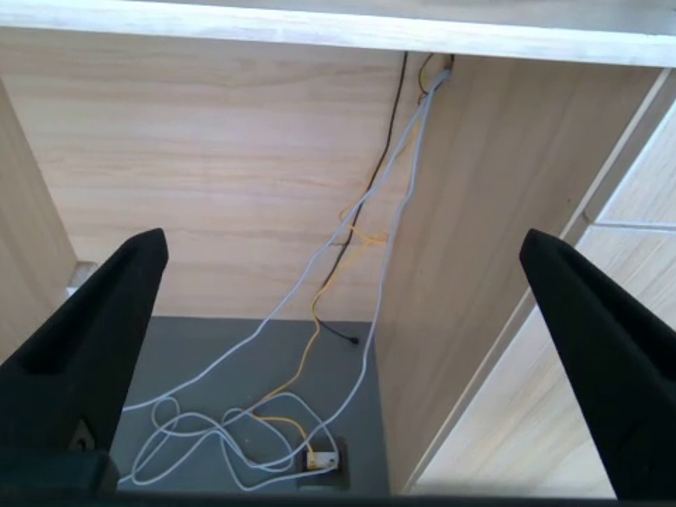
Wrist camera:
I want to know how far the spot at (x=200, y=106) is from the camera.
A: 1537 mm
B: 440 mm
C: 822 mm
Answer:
C
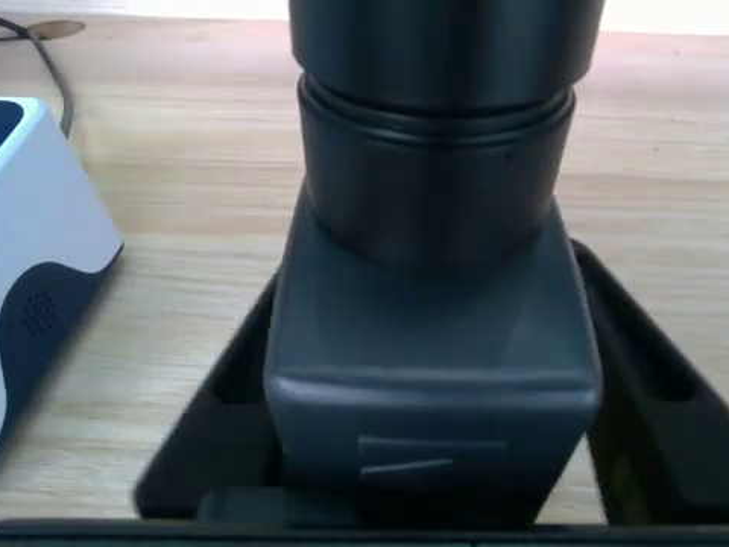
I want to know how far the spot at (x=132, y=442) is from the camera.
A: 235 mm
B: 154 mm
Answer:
B
